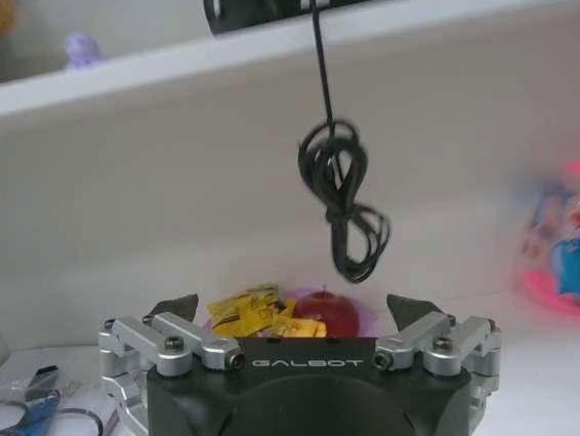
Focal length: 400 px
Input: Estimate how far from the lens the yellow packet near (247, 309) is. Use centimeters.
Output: 46.0
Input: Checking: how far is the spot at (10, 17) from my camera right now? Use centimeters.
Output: 38.1
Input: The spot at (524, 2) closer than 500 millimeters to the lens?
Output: Yes.
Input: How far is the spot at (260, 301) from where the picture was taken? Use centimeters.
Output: 46.7
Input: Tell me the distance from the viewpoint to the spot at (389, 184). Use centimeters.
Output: 51.1
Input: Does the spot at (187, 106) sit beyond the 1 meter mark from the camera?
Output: No.
